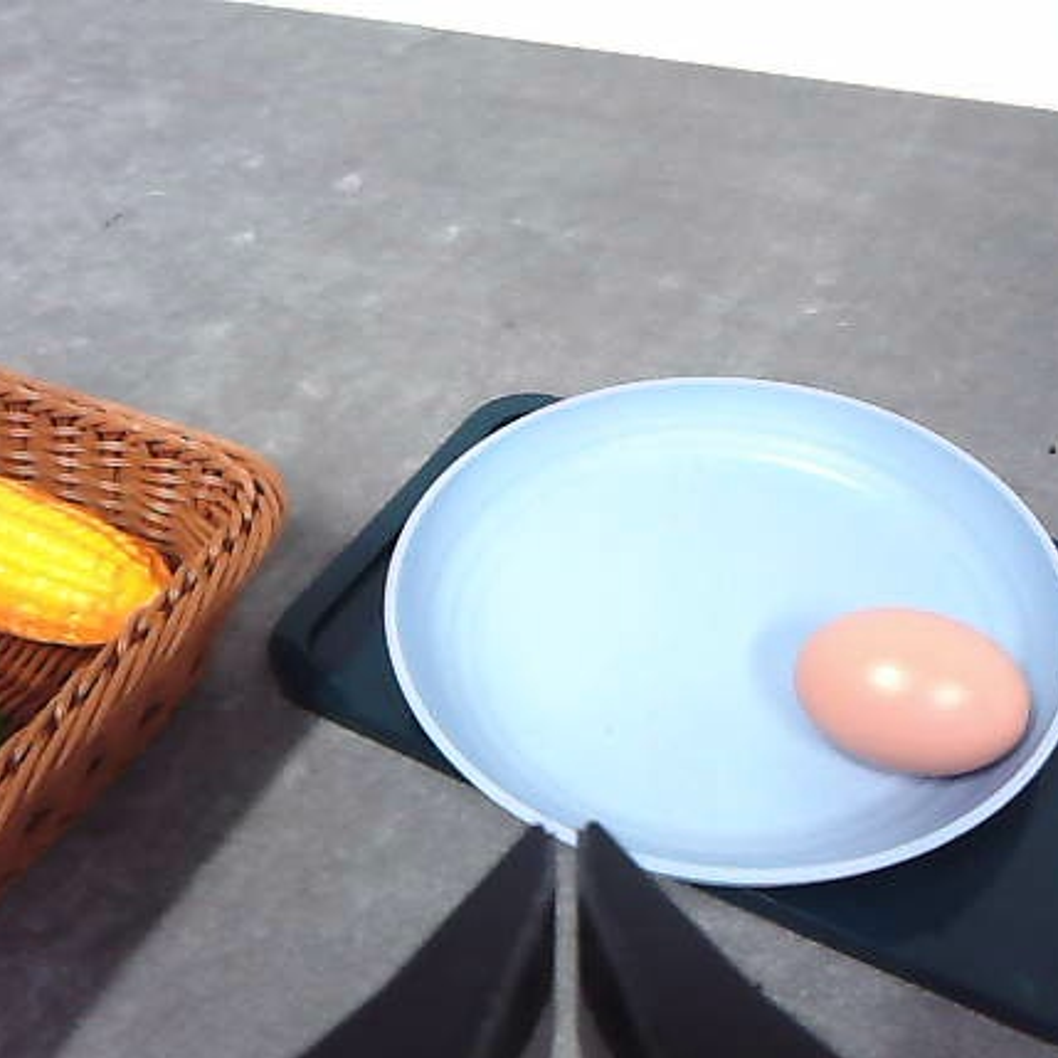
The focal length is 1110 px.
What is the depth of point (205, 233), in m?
0.56
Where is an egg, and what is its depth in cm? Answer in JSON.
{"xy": [903, 689], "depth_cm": 28.3}
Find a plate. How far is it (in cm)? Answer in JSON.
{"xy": [620, 568], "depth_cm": 36.3}
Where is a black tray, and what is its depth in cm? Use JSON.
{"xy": [1046, 918], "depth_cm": 27.8}
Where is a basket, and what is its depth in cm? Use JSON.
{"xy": [186, 492], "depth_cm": 34.2}
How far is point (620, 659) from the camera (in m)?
0.34
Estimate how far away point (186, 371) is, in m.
0.47
